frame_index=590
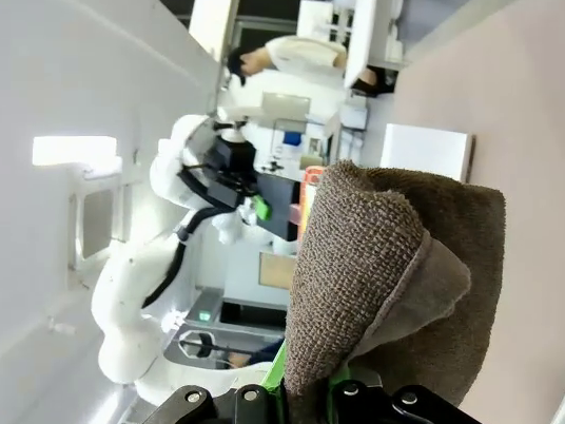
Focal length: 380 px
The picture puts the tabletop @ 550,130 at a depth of 268 millimetres.
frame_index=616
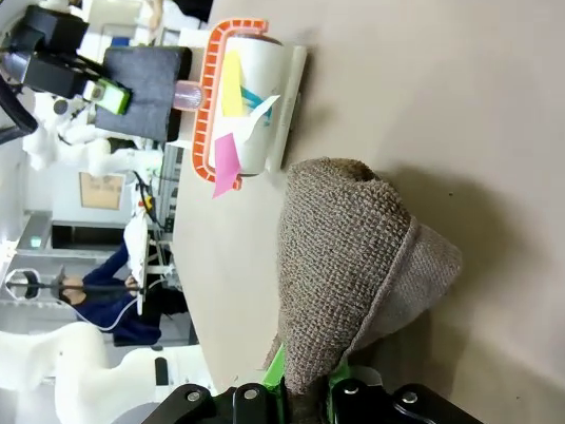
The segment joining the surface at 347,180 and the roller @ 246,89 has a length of 180 millimetres.
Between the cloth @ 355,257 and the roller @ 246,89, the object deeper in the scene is the roller.
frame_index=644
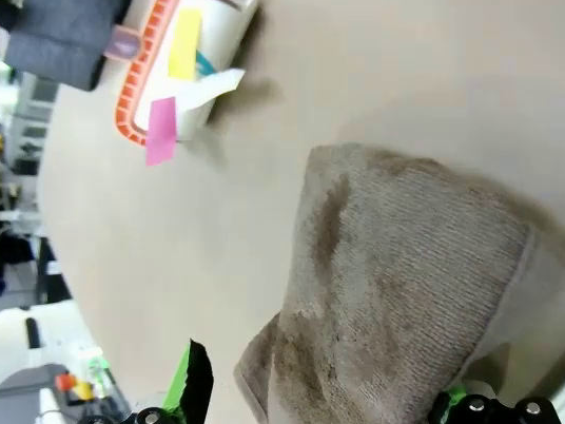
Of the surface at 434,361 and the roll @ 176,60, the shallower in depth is the surface at 434,361.
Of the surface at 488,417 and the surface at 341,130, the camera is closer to the surface at 488,417.
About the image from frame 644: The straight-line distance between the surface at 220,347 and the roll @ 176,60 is 213 millimetres.
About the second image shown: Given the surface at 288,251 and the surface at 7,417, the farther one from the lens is the surface at 7,417.
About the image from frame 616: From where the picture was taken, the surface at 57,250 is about 4695 millimetres away.
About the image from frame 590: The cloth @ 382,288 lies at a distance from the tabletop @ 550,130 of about 280 millimetres.
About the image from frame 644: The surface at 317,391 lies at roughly 161 millimetres from the camera.
